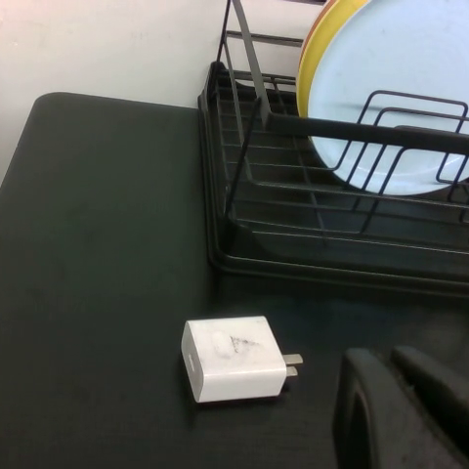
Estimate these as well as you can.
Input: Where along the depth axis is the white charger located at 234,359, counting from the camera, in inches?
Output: 14.1
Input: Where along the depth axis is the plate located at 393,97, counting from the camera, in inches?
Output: 19.9
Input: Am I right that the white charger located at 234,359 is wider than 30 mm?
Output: yes
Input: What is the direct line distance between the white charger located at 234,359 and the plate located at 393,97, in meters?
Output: 0.289
